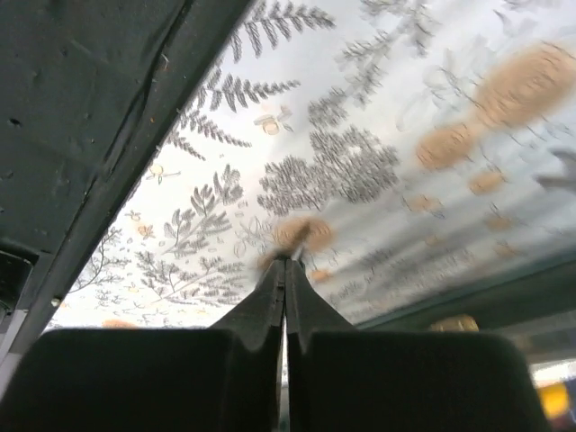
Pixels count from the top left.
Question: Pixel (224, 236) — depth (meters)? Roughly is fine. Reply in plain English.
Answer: Pixel (224, 236) is at a depth of 0.25 m.

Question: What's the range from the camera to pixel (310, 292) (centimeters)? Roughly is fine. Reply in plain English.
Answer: The depth of pixel (310, 292) is 10 cm.

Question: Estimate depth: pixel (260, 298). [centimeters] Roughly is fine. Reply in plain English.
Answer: Pixel (260, 298) has a depth from the camera of 10 cm.

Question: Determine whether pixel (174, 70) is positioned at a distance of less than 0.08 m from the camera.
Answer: nope

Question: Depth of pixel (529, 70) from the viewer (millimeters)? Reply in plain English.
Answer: Pixel (529, 70) appears at a camera distance of 148 mm.

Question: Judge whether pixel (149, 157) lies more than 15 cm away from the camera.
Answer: yep

